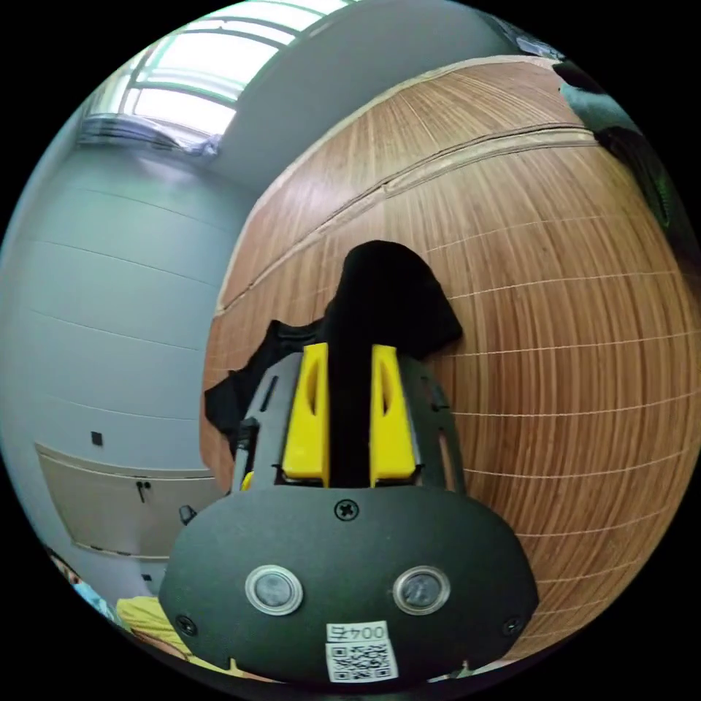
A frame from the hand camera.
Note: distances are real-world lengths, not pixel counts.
distance between the spot at pixel (393, 517) and the spot at pixel (347, 539):
1.3 centimetres.
the spot at pixel (246, 512) depth estimate:
4.3 centimetres.
nearer item, the spot at pixel (458, 389) vs the spot at pixel (288, 537):
The spot at pixel (288, 537).
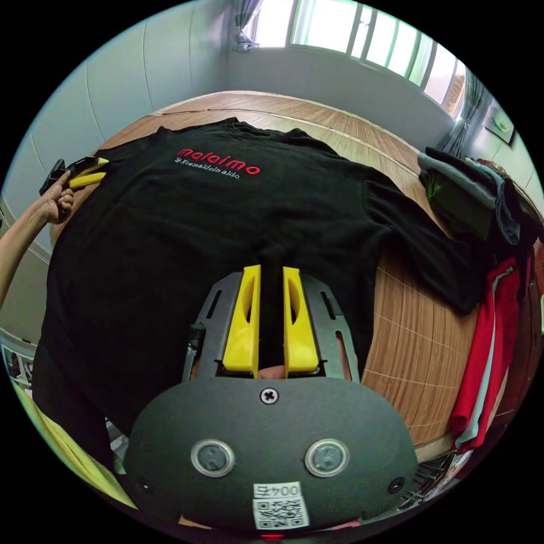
distance between the spot at pixel (398, 249) and the spot at pixel (387, 275):
7.2 centimetres.
the spot at pixel (387, 275) depth estimate:
20.7 centimetres.
nearer item, the spot at pixel (404, 266) vs the spot at pixel (306, 143):
The spot at pixel (404, 266).
